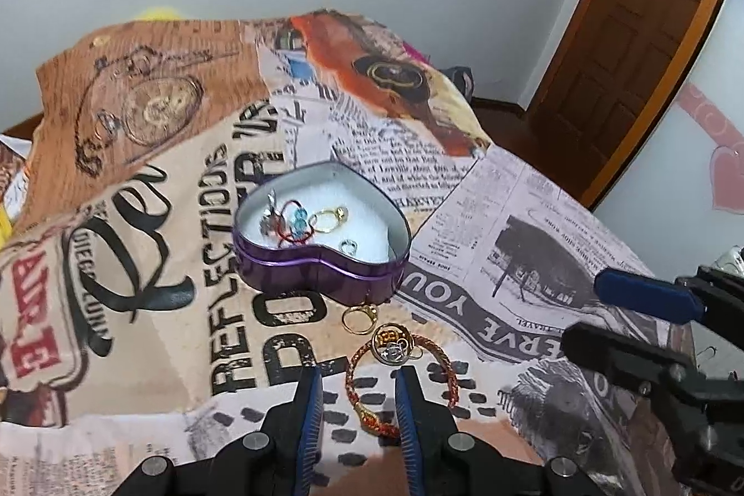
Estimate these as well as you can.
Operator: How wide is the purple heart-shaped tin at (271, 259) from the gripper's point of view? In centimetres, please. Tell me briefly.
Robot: The width across the purple heart-shaped tin at (271, 259) works out to 10.1 cm.
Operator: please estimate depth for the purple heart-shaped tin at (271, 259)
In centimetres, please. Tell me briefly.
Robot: The distance between the lens and the purple heart-shaped tin at (271, 259) is 17.3 cm.
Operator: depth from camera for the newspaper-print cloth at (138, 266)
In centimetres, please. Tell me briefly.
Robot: Seen from the camera, the newspaper-print cloth at (138, 266) lies at a depth of 20.3 cm.
